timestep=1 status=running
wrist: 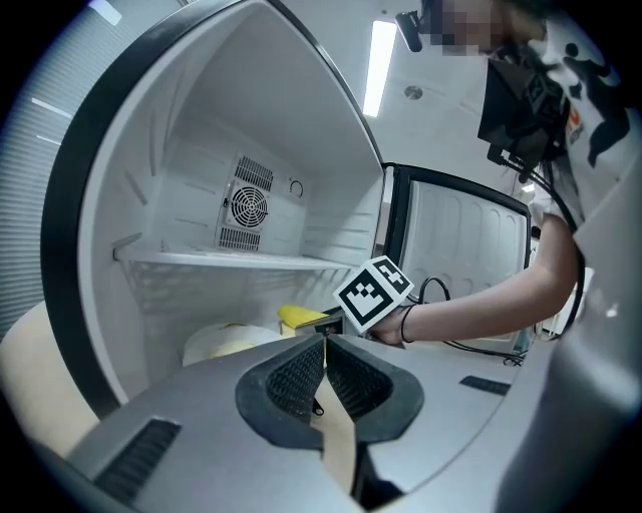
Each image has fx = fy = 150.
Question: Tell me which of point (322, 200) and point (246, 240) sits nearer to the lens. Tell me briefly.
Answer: Point (246, 240) is nearer the lens.

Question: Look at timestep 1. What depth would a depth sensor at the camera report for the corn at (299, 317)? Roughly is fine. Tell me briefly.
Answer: I'd estimate 0.28 m.

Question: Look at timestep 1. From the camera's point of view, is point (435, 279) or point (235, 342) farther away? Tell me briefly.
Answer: Looks like point (435, 279).

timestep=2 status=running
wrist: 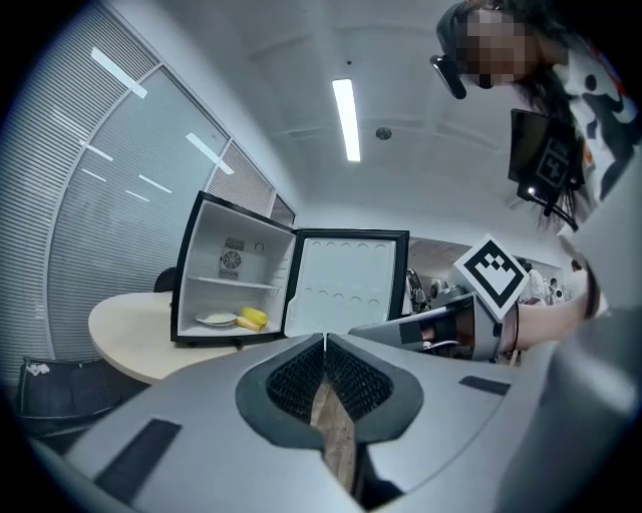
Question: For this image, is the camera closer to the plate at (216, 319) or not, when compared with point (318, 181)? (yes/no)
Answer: Yes.

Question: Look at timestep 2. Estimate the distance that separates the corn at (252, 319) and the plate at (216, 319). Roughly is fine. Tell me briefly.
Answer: Close to 0.13 m.

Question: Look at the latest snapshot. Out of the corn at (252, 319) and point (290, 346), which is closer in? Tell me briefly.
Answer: Going with point (290, 346).

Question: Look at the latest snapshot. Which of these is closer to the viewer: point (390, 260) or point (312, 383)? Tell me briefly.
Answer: Point (312, 383) is closest.

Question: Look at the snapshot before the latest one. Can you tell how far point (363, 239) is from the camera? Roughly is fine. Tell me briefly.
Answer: The camera is 0.33 m from point (363, 239).

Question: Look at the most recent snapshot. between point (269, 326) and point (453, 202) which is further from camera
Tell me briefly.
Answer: Point (453, 202).

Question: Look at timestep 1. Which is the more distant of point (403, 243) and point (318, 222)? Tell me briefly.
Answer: I think point (318, 222).

